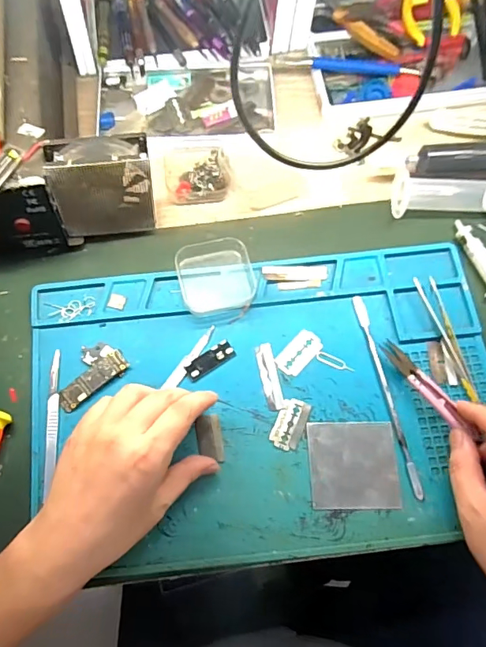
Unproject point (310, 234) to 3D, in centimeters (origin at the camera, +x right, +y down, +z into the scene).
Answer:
(5.9, -7.5, 45.6)

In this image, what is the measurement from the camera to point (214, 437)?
1.184 feet

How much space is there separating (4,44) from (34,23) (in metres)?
0.038

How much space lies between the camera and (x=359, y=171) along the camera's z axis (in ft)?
1.611

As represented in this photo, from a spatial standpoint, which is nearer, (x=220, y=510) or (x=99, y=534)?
(x=99, y=534)

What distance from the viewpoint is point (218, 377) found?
38.5 centimetres

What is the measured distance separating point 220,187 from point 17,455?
30.3 cm

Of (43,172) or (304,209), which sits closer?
(43,172)

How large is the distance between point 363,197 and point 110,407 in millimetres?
312

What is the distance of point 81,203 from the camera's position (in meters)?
0.394

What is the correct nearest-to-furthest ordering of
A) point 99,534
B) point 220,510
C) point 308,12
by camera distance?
point 99,534
point 220,510
point 308,12

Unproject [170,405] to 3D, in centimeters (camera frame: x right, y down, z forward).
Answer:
(-5.1, 5.9, 31.3)

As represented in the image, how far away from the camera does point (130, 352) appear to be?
386 mm

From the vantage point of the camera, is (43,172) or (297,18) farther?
(297,18)

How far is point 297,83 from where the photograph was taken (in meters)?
0.528

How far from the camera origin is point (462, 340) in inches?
16.58

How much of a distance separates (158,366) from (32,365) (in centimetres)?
10.8

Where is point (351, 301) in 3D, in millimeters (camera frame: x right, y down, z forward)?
(91, -13, 422)

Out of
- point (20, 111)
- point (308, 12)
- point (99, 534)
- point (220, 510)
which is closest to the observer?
point (99, 534)

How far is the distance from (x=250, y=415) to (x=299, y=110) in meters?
0.319

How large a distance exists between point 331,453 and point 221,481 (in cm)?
8.9

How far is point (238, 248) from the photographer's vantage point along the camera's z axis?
1.396 feet

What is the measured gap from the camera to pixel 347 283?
43.0cm
